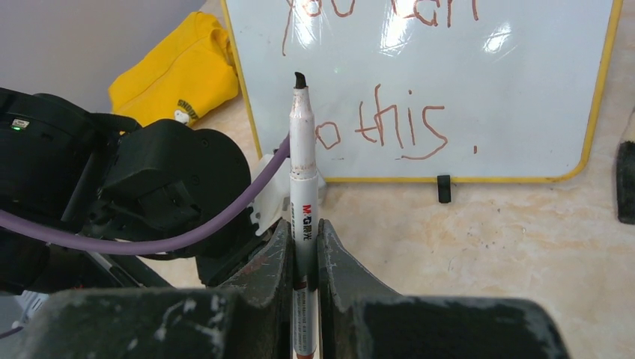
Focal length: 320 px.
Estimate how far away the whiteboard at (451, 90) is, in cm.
31.0
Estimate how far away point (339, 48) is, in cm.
32.4
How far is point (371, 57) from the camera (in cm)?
31.9
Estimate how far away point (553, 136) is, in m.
0.300
